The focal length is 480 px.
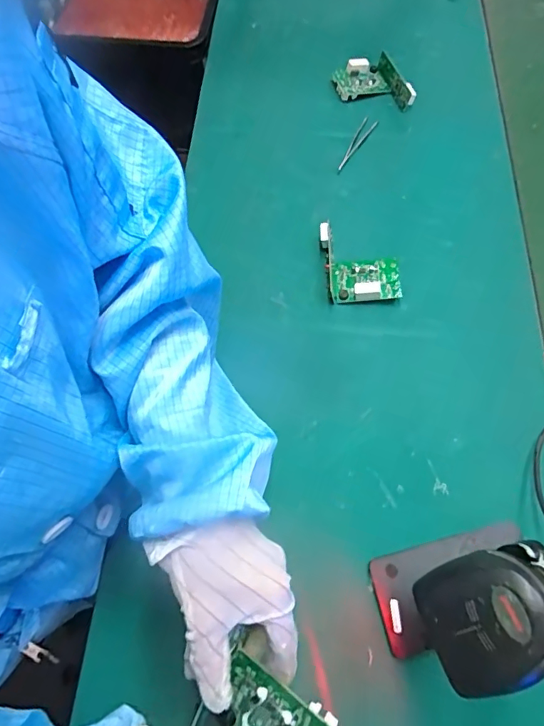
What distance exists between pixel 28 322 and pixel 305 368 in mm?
355

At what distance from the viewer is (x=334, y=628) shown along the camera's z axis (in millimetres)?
458

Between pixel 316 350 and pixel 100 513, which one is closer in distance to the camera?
pixel 100 513

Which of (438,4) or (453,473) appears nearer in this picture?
(453,473)

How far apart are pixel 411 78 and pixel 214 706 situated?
75.2 centimetres

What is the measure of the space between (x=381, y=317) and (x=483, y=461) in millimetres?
189

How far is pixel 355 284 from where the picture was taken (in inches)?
21.58

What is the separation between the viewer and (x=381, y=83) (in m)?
0.66

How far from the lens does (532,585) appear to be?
0.893ft

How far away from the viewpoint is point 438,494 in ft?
1.60

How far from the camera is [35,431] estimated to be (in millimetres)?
240

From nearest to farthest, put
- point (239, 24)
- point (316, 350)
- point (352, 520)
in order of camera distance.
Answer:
point (352, 520) < point (316, 350) < point (239, 24)

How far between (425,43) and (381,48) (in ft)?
0.26

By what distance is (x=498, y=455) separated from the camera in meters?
0.49

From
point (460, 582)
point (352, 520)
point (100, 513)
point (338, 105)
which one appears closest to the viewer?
point (460, 582)

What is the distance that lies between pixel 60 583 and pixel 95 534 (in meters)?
0.04

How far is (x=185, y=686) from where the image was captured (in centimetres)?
43.1

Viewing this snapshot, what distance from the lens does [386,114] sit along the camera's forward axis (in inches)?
25.98

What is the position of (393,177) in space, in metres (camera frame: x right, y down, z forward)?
(0.169, -0.257, 0.636)

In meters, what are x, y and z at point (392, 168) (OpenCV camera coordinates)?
(0.170, -0.273, 0.642)

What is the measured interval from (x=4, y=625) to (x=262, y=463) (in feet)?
0.89

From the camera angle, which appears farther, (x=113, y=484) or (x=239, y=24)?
(x=239, y=24)

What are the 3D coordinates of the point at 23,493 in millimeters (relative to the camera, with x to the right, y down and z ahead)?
(-122, 63, 253)
